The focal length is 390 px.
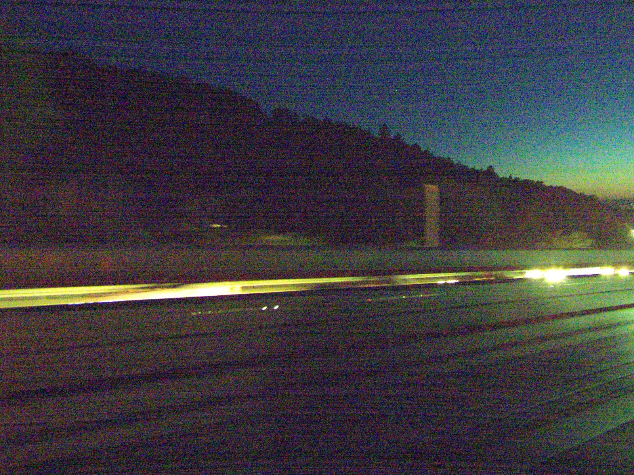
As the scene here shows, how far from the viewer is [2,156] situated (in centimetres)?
2829

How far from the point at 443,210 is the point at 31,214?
7205cm

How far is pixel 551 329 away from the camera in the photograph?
156 inches

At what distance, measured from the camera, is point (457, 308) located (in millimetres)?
3320

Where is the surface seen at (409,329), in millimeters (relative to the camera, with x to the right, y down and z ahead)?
(737, 701, 3052)

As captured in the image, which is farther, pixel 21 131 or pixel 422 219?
pixel 422 219

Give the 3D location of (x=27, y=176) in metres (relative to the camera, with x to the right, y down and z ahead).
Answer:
(-25.50, -5.16, 35.59)

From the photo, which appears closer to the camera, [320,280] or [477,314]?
[320,280]

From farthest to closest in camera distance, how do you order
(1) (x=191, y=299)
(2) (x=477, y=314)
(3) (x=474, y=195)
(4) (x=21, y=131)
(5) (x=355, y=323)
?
(3) (x=474, y=195), (4) (x=21, y=131), (2) (x=477, y=314), (5) (x=355, y=323), (1) (x=191, y=299)

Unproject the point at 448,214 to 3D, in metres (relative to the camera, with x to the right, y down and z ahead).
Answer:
(19.04, -3.15, 55.59)

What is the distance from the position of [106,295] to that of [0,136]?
3417 centimetres

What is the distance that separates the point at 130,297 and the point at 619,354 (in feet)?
19.6

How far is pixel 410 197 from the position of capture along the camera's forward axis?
201 feet

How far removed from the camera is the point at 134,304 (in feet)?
7.20

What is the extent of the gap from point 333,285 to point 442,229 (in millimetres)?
58256

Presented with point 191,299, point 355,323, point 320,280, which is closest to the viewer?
point 191,299

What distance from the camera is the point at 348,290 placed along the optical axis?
9.34ft

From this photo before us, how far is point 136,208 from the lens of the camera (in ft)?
267

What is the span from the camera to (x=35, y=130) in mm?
35300

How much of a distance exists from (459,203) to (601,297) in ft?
192

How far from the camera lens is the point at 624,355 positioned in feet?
16.6

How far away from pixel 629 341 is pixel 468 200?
55.2 meters
